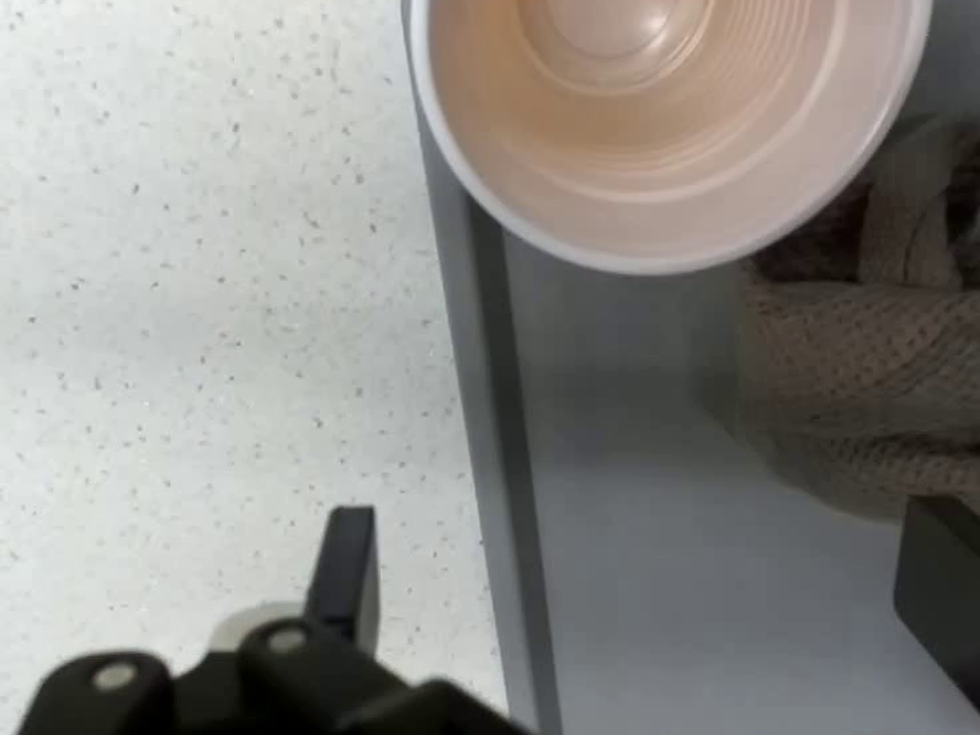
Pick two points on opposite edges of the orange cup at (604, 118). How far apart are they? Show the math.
True size ≈ 8.7 cm
Edges: (428, 118), (894, 118)
Apparent size = 894 - 428 = 466 px
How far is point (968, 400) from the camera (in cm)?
25.1
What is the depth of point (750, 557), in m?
0.378
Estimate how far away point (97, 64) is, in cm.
30.0
